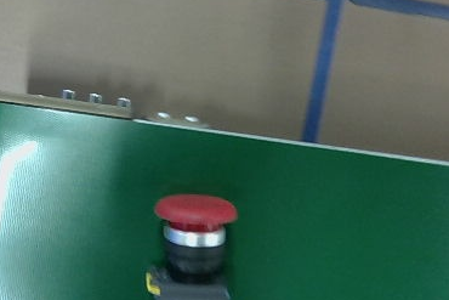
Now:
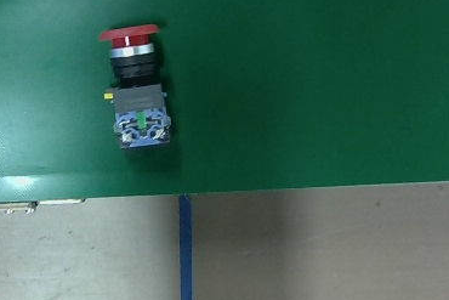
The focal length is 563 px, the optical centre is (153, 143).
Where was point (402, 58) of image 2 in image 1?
out of view
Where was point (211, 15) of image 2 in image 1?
[371, 207]
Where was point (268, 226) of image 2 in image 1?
out of view
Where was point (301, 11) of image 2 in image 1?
out of view
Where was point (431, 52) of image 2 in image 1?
out of view
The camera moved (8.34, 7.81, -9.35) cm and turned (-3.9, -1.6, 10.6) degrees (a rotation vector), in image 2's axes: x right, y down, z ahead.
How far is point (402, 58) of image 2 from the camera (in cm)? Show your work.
Match in image 1: out of view, so can't triangulate
Depth ≈ 38.6 cm
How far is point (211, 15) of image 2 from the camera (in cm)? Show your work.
Match in image 1: (371, 207)
Lens distortion: small
Corrected for the turn = (371, 207) rotated by (3.9, 1.6, -10.6) degrees = (393, 126)
Disparity in x = 393 − 211 = 182 px
Pixels from centre = 393 − 153 = 240 px
Depth = (focal length × move right − pixels from centre × move ahead) / disparity = (563 × 8.34 − 240 × (-9.35)) / 182 = (4695.42 − (-2244)) / 182 = 6939.42 / 182 = 38.1 cm
